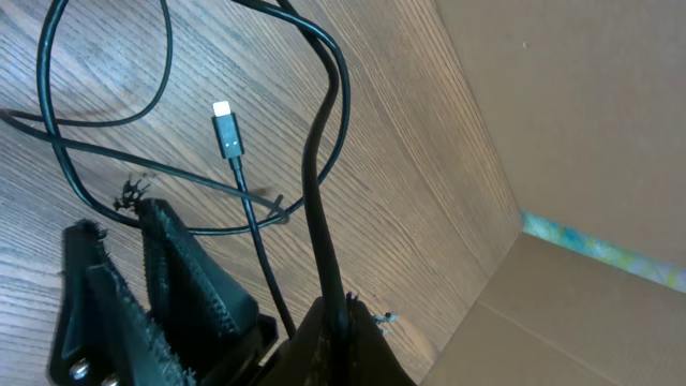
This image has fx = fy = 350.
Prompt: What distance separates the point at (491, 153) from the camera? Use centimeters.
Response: About 69 centimetres

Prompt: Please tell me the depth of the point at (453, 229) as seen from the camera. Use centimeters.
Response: About 69 centimetres

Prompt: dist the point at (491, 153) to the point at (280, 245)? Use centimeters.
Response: About 46 centimetres

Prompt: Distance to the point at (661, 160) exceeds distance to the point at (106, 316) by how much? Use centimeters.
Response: About 33 centimetres

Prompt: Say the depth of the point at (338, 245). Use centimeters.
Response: About 52 centimetres

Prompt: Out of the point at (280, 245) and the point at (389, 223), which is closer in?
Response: The point at (280, 245)

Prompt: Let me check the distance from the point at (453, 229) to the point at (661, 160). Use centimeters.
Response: About 33 centimetres

